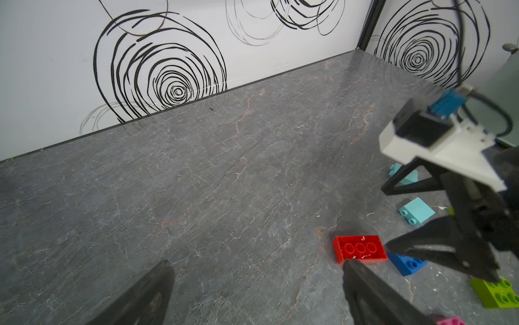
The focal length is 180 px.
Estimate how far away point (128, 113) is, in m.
0.474
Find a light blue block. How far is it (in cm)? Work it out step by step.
Location: (415, 211)
Opposite edges: (406, 218), (426, 204)
Size in the image = √((426 − 406)² + (218 − 204)²) = 24 px
Physical size ≈ 4.3 cm
Depth = focal length × physical size / size in the image = 180 × 4.3 / 24 = 32.2 cm
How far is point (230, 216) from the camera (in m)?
0.309
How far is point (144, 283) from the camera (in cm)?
7.5
